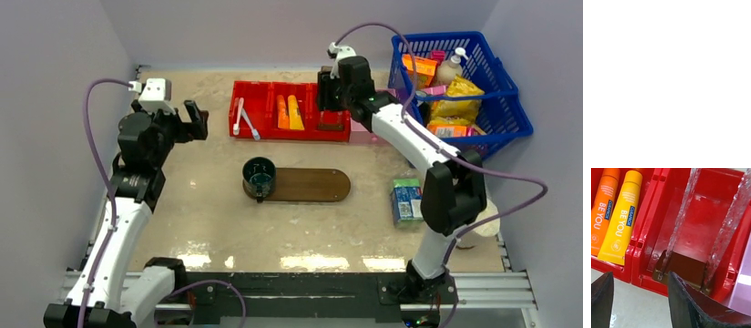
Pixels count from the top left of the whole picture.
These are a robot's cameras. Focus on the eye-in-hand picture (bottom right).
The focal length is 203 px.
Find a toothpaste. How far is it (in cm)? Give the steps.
Location: (623, 218)
Edge pixels: (610, 262), (635, 170)
Size in pixels = √((635 - 610)² + (262 - 170)²) = 95 px
Physical size ≈ 15.0 cm
Depth = focal length × physical size / size in pixels = 203 × 15.0 / 95 = 32.1 cm
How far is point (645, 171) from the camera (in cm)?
30.5
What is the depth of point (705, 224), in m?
0.315
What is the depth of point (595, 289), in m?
0.106
